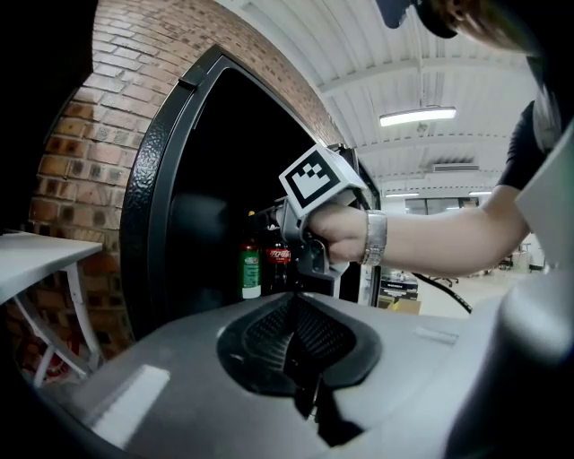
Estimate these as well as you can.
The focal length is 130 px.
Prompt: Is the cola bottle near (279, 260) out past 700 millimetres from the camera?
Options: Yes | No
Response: No

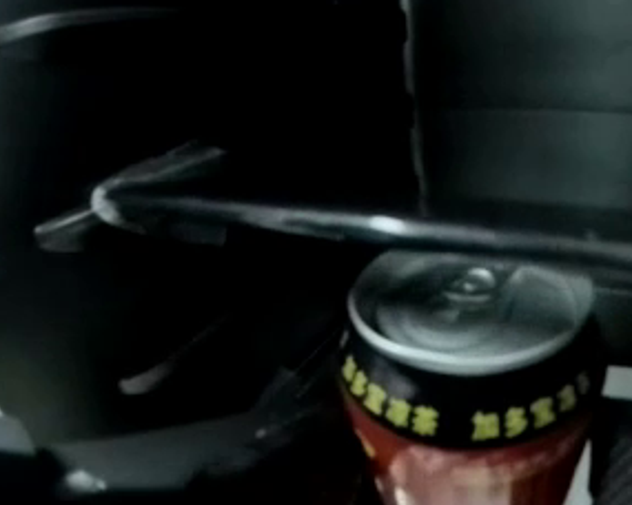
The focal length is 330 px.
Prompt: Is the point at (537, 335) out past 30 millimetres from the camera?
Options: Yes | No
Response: Yes

